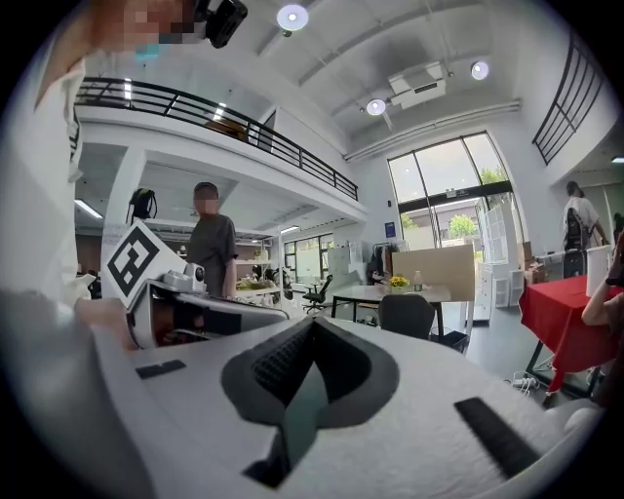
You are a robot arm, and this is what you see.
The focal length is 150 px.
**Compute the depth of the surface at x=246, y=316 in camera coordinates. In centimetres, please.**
11.3

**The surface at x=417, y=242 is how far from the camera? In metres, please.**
3.760

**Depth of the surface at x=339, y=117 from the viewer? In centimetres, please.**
394.4

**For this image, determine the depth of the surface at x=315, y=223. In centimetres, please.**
560.3

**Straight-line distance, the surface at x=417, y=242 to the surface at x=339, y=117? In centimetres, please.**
466.2

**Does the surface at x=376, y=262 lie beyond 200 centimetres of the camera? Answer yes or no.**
yes

